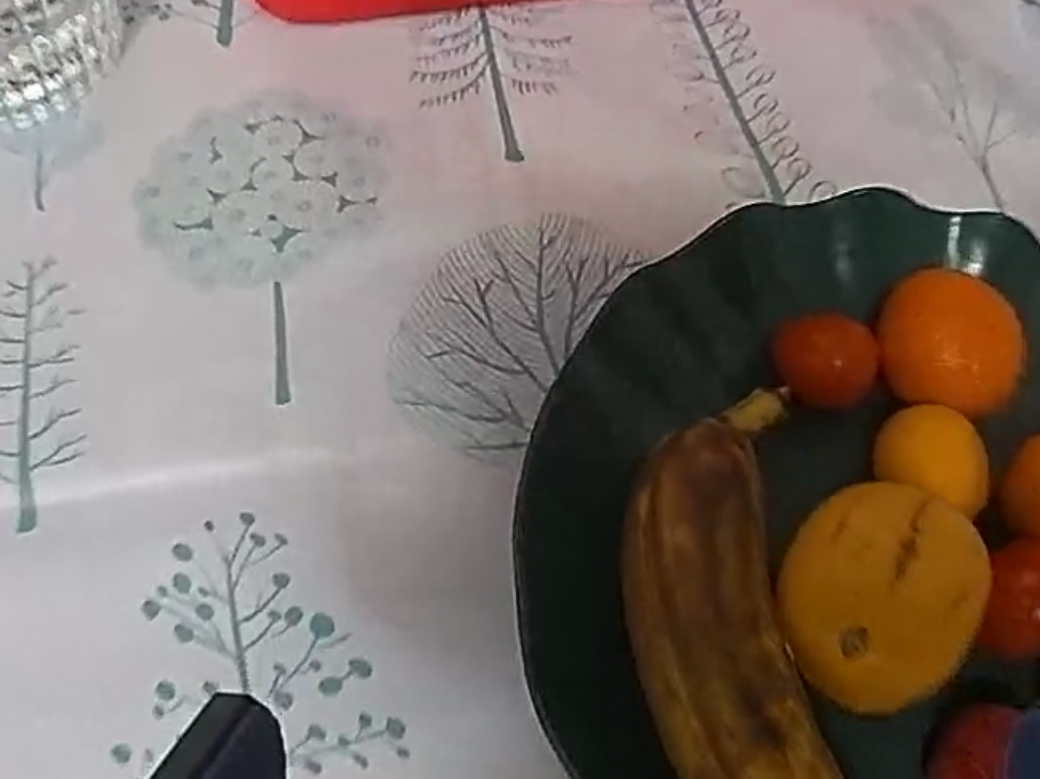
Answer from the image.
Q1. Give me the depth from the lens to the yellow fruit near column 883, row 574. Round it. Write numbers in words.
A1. twenty-one centimetres

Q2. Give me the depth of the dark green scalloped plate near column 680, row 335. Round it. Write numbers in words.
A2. twenty-seven centimetres

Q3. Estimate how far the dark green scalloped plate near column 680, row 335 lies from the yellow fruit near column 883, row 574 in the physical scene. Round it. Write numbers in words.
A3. ten centimetres

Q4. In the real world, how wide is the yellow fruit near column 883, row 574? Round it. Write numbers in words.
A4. five centimetres

